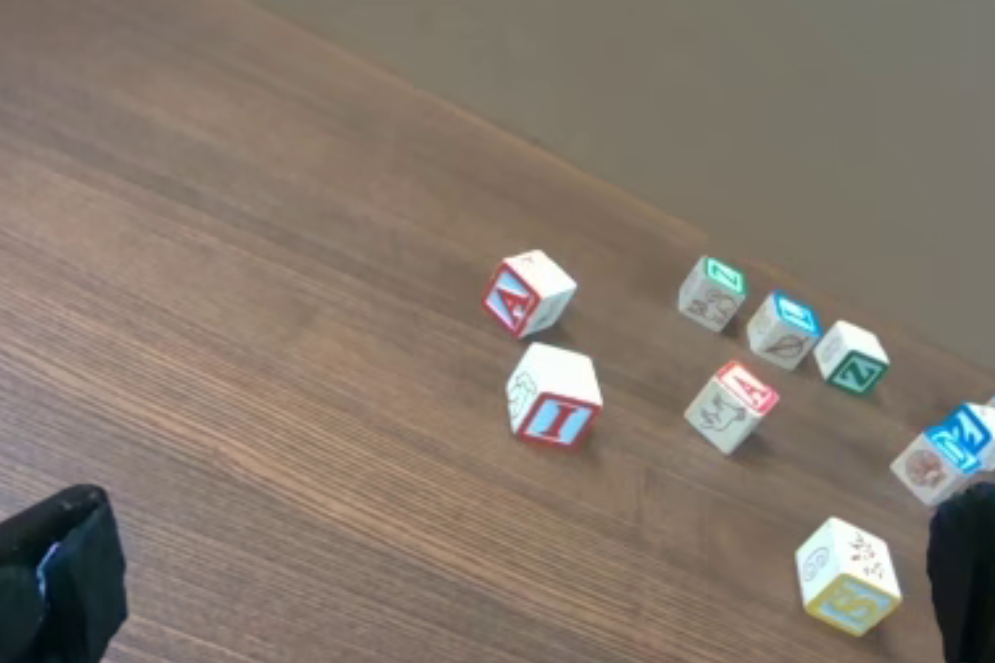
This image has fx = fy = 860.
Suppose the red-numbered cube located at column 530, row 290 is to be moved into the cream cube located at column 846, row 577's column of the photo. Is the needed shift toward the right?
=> yes
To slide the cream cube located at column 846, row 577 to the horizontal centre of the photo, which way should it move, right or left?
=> left
